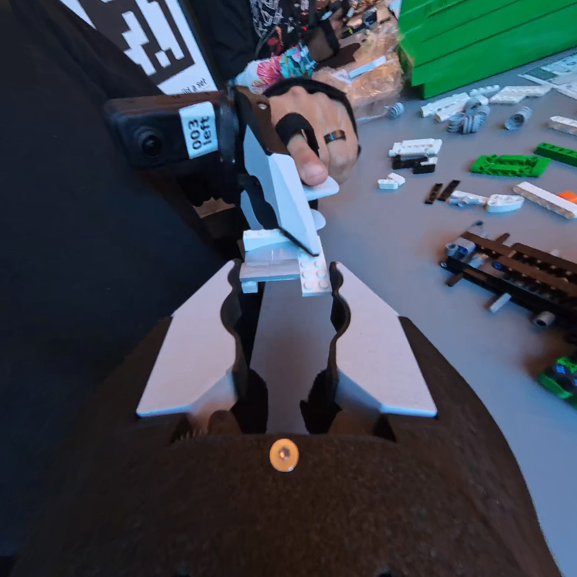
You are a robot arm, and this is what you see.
Quick one: depth of the point at (461, 539)? A rough figure will do.
Answer: about 4 cm
Which is nearer in depth, the point at (33, 154) or the point at (535, 22)?
Answer: the point at (33, 154)
Is the point at (532, 52) more remote from the camera than the point at (93, 355)?
Answer: yep
The point at (328, 130) and the point at (353, 300): which of them is farther from the lens?
Answer: the point at (328, 130)
